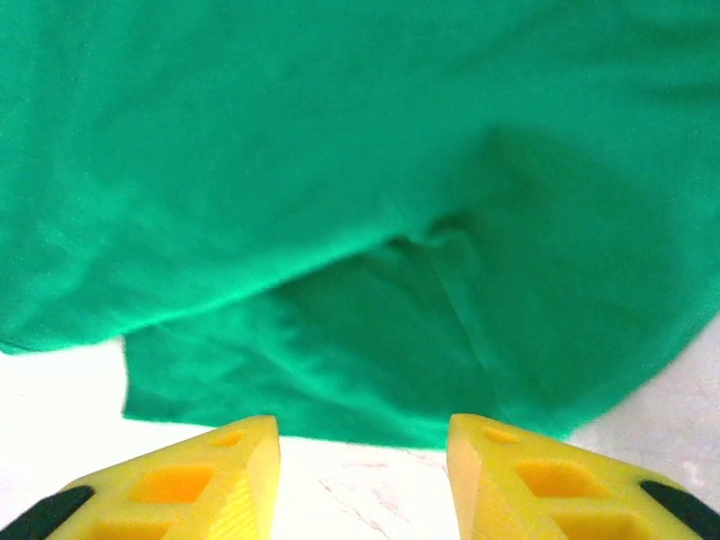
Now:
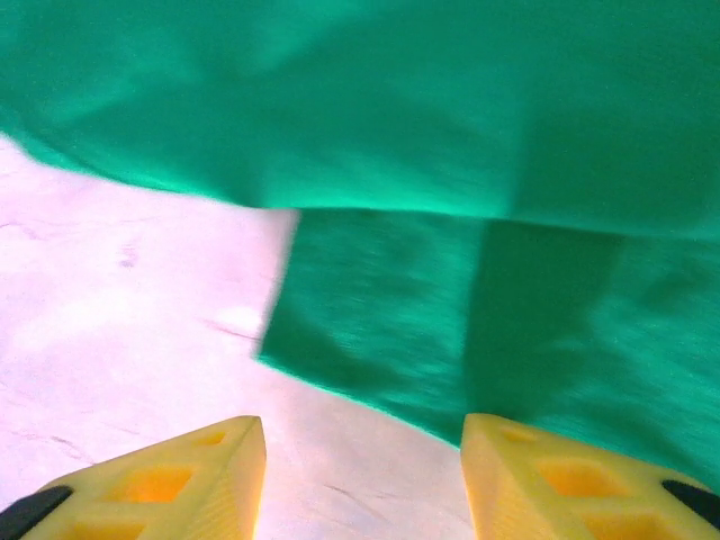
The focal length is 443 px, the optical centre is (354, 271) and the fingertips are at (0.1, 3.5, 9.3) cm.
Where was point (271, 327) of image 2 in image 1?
[128, 400]
